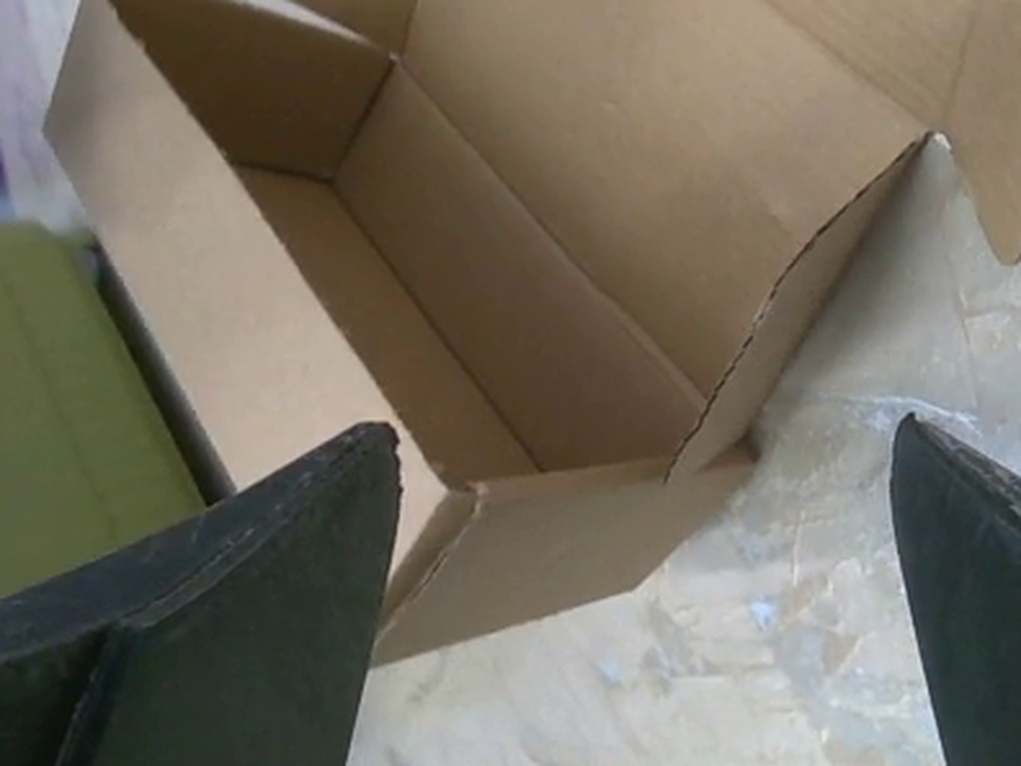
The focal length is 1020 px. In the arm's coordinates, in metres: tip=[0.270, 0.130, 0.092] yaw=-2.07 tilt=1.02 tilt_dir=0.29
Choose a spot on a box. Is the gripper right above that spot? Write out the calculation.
Box: at (661, 3)
Spot straight below the gripper: (949, 351)
Gap right in the image ≈ -0.079 m
Gap up in the image ≈ 0.070 m
Image right, in the arm's axes = (cos(yaw), sin(yaw)) = (cos(-2.07), sin(-2.07)) = (-0.479, -0.878)
Image up, in the arm's axes = (-sin(yaw), cos(yaw)) = (0.878, -0.479)
Move = gap right * image right + gap up * image up = -0.079 * (-0.479, -0.878) + 0.070 * (0.878, -0.479) = (0.099, 0.036) m
Target = tip + move = (0.270, 0.130) + (0.099, 0.036) = (0.369, 0.166) m
Length of the move = sqrt(0.099^2 + 0.036^2) = 0.105 m
Lined up (within 0.02 m)? 0.105 >= 0.02, so no
